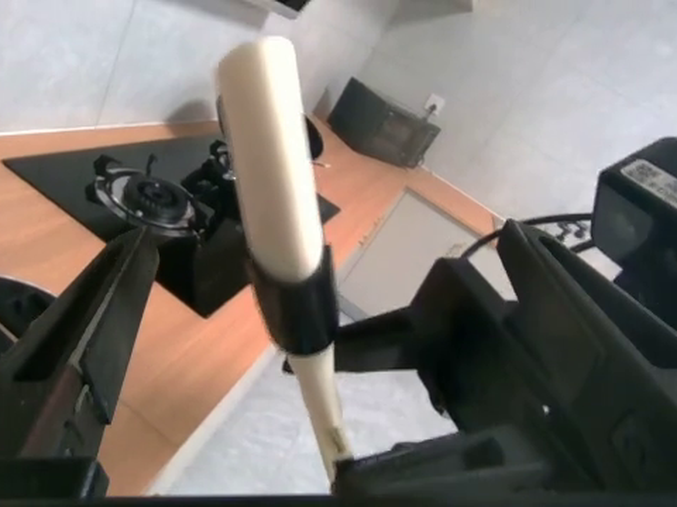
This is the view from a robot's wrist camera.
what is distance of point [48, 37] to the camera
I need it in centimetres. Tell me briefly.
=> 59.8 cm from the camera.
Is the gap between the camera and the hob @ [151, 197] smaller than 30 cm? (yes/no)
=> no
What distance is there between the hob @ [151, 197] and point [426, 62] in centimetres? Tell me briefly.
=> It comes to 135.0 cm.
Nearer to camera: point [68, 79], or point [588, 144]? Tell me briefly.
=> Point [68, 79], by the look of it.
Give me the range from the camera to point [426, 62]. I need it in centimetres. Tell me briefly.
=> About 171.6 cm.
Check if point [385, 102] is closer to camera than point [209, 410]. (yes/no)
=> no
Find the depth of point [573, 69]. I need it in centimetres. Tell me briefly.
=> Somewhere near 162.5 cm.
